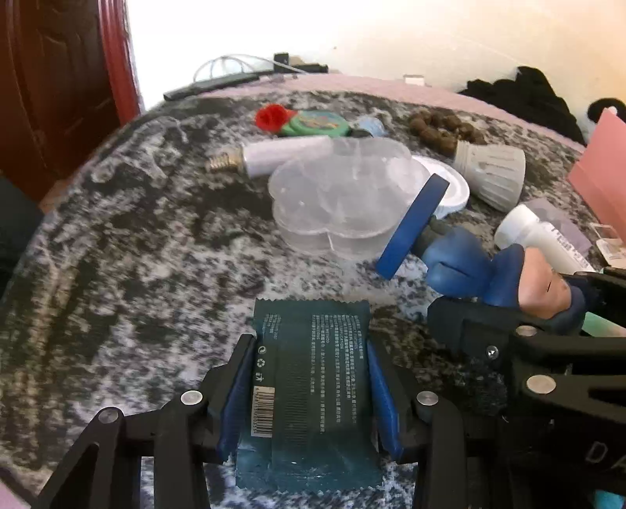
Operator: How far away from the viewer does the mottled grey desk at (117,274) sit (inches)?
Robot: 5.6 in from the camera.
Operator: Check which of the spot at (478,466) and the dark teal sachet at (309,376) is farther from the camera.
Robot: The dark teal sachet at (309,376) lies farther out.
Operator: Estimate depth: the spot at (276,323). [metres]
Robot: Looks like 0.109 m.
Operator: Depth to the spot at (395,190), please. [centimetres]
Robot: It's about 15.3 cm away.
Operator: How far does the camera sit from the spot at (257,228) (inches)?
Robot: 6.6 in or so.
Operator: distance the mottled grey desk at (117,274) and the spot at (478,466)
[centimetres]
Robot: About 19.6 cm.
